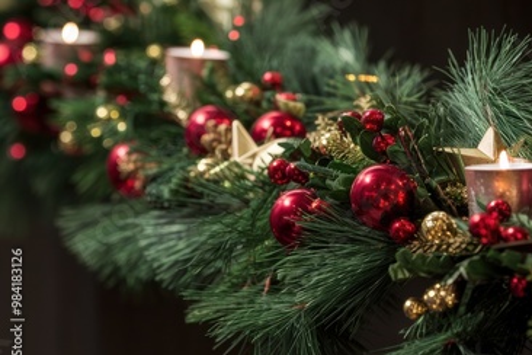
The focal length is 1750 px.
The range from the camera to the surface at (212, 5) is 159.4 cm.
Weighing the gold star ornament at (252, 149) against the decorative star at (480, 150) for camera distance, the nearer is the decorative star.
The distance of the decorative star at (480, 150) from the gold star ornament at (252, 149) is about 24.1 cm.
The z-distance from the camera to the surface at (256, 19) is 150.3 cm.
The camera sees the surface at (445, 234) at a depth of 94.3 cm.
The range from the camera to the surface at (399, 144) is 102.9 cm.
